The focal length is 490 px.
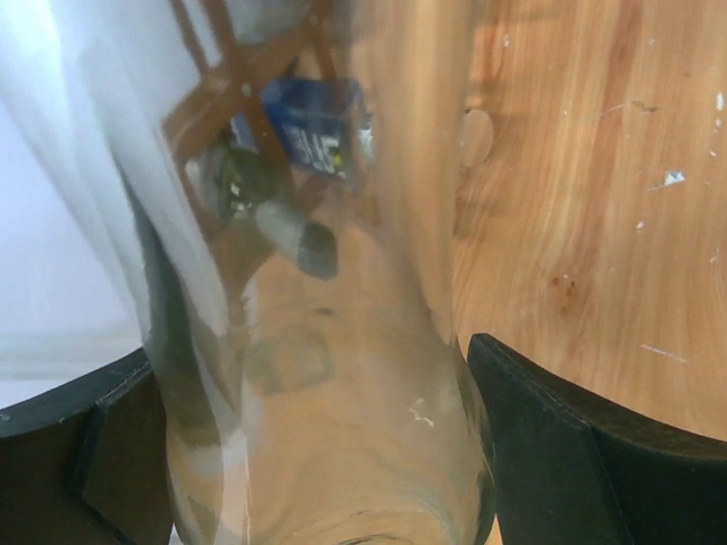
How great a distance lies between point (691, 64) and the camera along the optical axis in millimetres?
267

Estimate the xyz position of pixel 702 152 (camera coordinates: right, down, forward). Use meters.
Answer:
(0.175, -0.062, 0.260)

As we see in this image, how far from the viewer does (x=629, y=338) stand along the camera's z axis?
0.28 metres

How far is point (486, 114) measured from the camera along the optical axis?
0.37 m

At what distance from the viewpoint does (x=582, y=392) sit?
98mm

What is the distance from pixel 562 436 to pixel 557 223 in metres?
0.26

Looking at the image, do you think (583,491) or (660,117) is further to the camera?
(660,117)

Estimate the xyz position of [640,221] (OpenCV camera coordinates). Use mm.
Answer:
(155, -28, 280)

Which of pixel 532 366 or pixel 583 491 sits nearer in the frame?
pixel 583 491

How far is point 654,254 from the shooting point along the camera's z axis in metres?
0.27

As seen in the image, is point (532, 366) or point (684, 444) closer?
point (684, 444)

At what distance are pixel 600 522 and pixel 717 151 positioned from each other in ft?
0.82

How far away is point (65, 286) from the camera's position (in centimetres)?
53.4

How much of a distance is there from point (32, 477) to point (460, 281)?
332 millimetres

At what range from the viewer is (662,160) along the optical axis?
274 mm

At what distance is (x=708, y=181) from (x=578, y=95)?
0.313 feet

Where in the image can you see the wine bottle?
(352, 284)

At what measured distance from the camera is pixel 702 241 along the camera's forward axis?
25.7 cm
